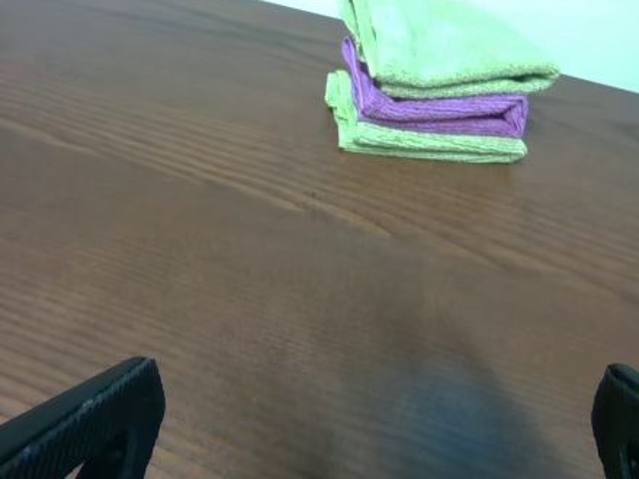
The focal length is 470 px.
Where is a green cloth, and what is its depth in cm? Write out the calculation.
Pixel: (440, 51)
Edge pixels: (343, 19), (541, 89)
Apparent size = sqrt((541 - 343)**2 + (89 - 19)**2) = 210 px
Real size ~ 16.4 cm
Distance = focal length * real size / apparent size = 470 * 16.4 / 210 = 36.7 cm
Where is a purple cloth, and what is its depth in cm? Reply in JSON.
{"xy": [490, 115], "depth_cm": 37.7}
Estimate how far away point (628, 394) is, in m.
0.084
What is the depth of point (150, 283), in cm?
26.9
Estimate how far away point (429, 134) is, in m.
0.376
